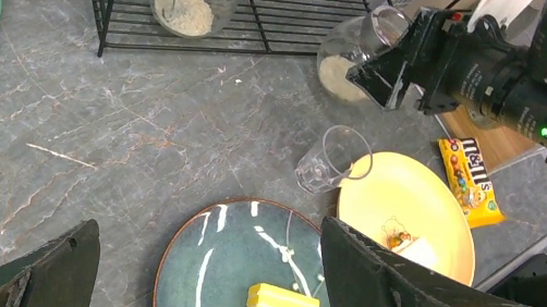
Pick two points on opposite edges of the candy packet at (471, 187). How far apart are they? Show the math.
Actual size: about 12.3 cm
Endpoints: (454, 140), (485, 225)
Size in the image = sqrt((485 - 454)^2 + (225 - 140)^2) = 90 px
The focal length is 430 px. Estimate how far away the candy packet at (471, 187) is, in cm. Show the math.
Distance from the camera = focal length * actual size / size in the image = 430 * 12.3 / 90 = 58.8 cm
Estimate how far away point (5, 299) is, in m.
0.08
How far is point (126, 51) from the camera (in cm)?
48.6
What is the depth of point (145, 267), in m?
0.40
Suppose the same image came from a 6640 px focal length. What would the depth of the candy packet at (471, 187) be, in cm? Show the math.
Distance from the camera = focal length * actual size / size in the image = 6640 * 12.3 / 90 = 907.5 cm
